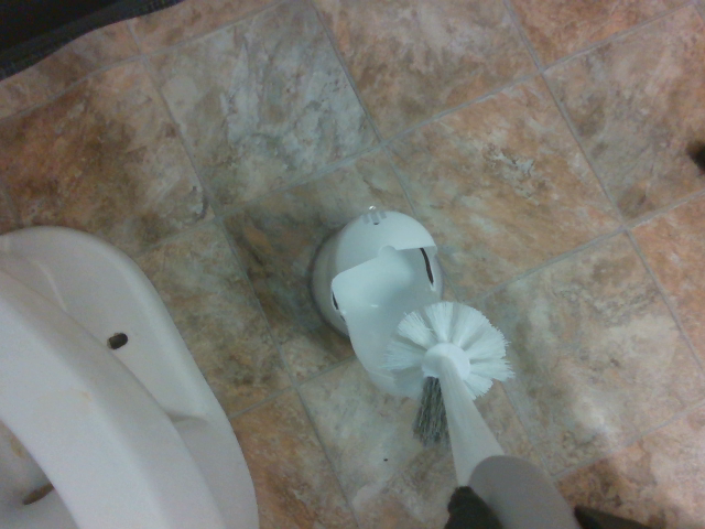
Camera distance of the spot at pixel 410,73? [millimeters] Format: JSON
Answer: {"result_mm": 732}
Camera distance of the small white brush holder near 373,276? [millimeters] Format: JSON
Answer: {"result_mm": 585}
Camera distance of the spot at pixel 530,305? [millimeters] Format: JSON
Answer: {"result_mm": 697}
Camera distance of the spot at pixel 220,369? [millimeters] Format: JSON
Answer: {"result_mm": 685}
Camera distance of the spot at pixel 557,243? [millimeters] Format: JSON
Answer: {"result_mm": 708}
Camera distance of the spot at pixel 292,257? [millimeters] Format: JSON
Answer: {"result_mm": 704}
